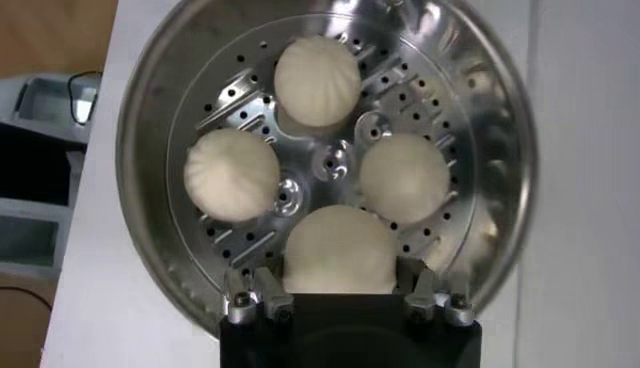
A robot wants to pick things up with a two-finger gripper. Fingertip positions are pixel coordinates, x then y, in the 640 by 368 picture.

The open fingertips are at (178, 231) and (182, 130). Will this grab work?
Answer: No

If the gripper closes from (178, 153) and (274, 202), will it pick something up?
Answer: No

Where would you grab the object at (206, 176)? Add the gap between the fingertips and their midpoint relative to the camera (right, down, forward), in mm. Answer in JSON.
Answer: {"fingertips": [[234, 230], [237, 125]], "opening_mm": 87, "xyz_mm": [-72, -7, 269]}

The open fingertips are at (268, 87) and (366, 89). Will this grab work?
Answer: Yes

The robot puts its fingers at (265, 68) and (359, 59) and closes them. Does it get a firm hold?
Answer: Yes

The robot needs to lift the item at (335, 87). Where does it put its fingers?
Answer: [[267, 78], [367, 95]]

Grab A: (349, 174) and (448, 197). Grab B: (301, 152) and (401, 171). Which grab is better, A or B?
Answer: A

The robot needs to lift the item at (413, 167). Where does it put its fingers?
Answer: [[382, 131], [419, 227]]

